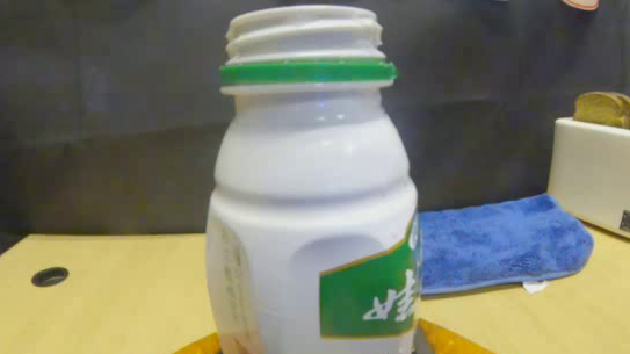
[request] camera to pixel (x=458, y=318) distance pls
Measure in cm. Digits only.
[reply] 31.0
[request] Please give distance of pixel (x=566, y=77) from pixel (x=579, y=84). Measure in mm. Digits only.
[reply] 38
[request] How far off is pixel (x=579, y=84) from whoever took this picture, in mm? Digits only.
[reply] 522
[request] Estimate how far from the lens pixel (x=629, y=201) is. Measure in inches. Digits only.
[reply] 14.8
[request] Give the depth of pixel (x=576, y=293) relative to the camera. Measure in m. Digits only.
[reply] 0.309
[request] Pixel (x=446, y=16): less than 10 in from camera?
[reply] No.
